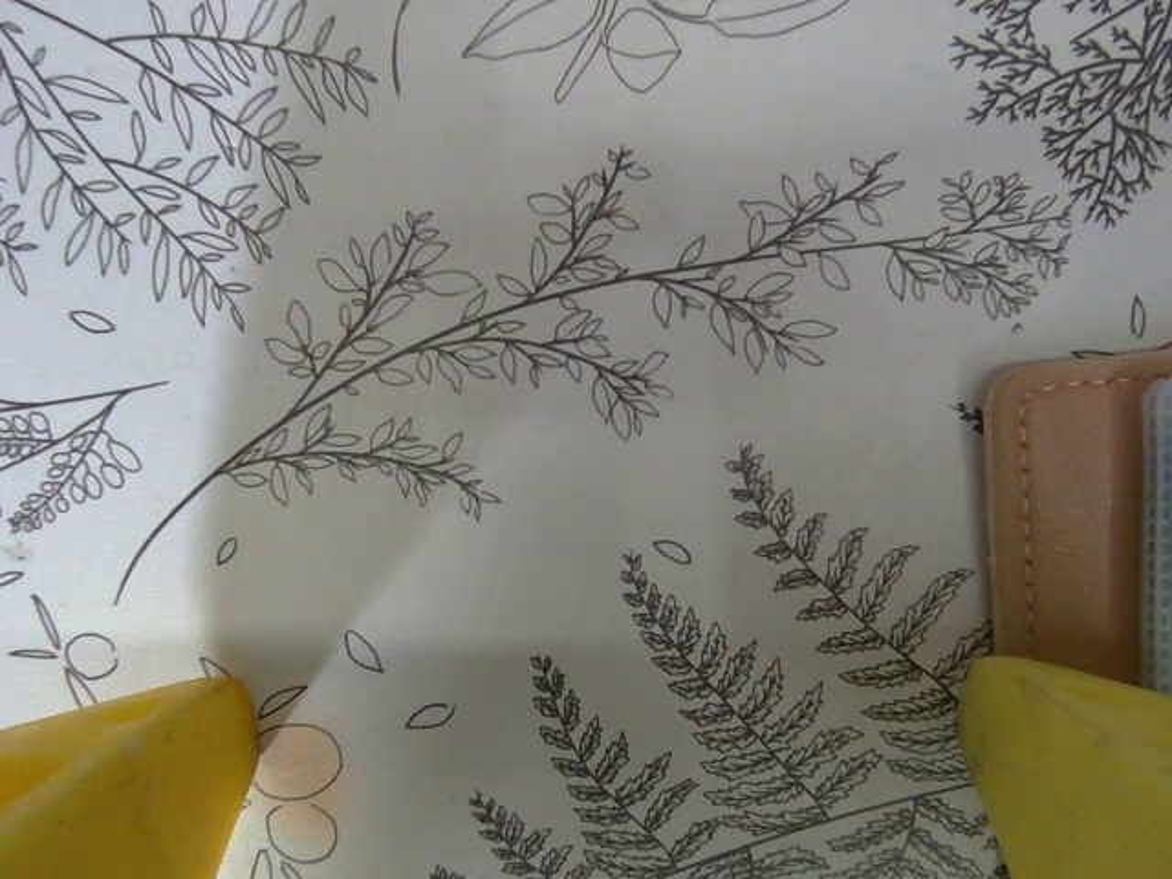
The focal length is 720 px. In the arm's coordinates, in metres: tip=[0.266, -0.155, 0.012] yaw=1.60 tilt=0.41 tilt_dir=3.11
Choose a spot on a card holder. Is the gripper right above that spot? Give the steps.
Card holder: pixel (1072, 531)
Where the gripper would land: (605, 700)
Error right in the picture ≈ 0.058 m
Error up in the picture ≈ 0.022 m
Picture right, in the arm's axes = (cos(yaw), sin(yaw)) = (cos(1.60), sin(1.60)) = (-0.029, 1.000)
Picture up, in the arm's axes = (-sin(yaw), cos(yaw)) = (-1.000, -0.029)
Move = error right × picture right + error up × picture up = 0.058 × (-0.029, 1.000) + 0.022 × (-1.000, -0.029) = (-0.024, 0.057) m
Goal = tip + move = (0.266, -0.155) + (-0.024, 0.057) = (0.242, -0.098) m
Distance to move = √((-0.024)² + 0.057²) = 0.062 m
Lined up (within 0.02 m)? 0.062 ≥ 0.02, so no
